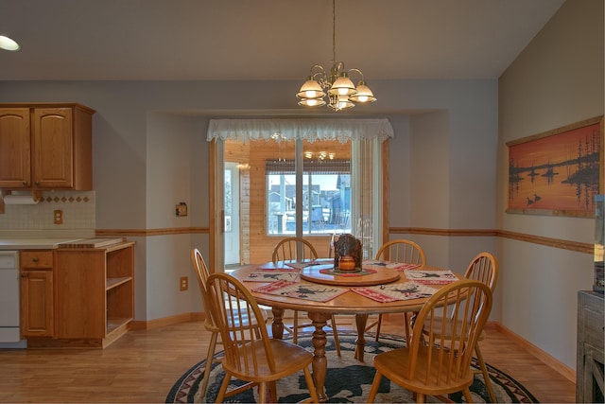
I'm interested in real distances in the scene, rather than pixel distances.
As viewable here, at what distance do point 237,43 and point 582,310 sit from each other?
9.67ft

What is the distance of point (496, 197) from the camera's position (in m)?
3.71

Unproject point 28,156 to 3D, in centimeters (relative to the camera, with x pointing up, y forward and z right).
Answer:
(39, 342, -235)

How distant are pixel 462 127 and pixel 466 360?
2.53 meters

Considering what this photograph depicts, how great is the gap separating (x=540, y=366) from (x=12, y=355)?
4.00 meters

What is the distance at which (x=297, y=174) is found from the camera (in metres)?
4.13

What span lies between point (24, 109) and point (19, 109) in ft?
0.13

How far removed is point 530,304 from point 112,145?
389cm

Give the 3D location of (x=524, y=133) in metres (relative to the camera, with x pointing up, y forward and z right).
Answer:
(0.56, 3.28, 1.83)

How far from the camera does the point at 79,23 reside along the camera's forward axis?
305 cm

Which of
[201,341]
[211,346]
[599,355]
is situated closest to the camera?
[599,355]

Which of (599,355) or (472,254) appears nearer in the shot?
(599,355)

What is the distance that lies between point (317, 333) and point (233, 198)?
2.48 metres

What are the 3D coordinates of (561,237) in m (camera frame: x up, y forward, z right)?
(-0.25, 2.79, 1.82)

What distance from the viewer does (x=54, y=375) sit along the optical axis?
2768mm

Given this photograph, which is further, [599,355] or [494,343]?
[494,343]

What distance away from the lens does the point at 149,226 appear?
3.75 metres

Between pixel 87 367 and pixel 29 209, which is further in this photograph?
pixel 29 209

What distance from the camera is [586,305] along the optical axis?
75.2 inches

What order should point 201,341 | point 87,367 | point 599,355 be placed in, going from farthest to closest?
point 201,341 → point 87,367 → point 599,355

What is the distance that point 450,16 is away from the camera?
2988mm

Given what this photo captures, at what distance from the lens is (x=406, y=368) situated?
6.01ft

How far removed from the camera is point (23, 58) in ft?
11.2
